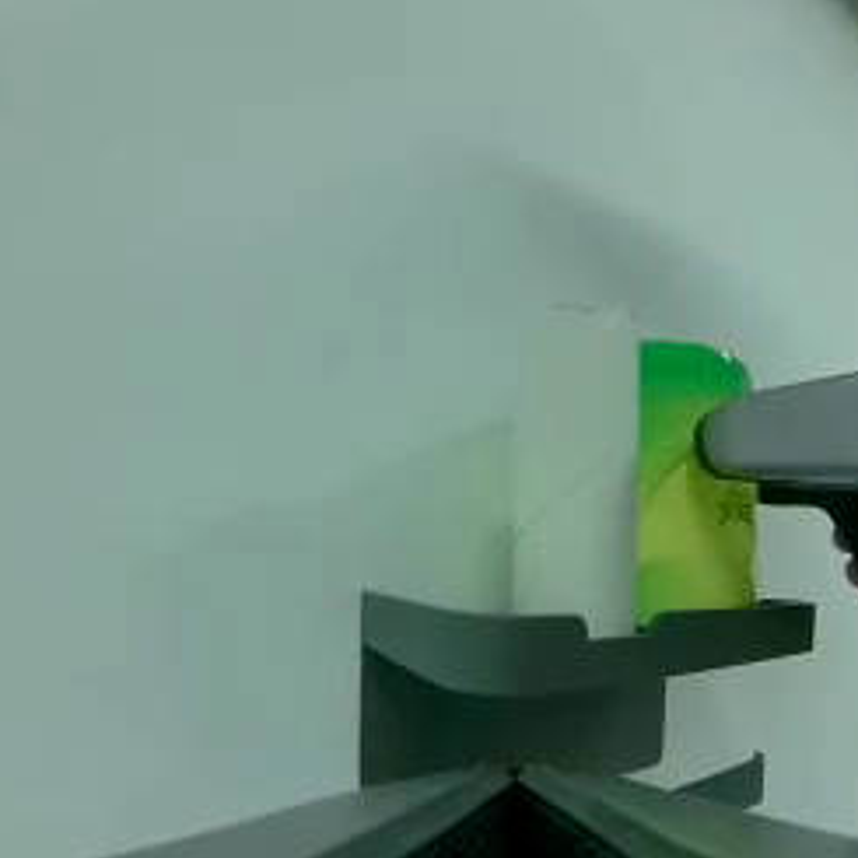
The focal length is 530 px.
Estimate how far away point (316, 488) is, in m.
0.196
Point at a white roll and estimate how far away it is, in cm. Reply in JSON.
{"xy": [583, 386], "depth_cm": 15.5}
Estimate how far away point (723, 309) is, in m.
0.330
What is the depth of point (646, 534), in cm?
17.5
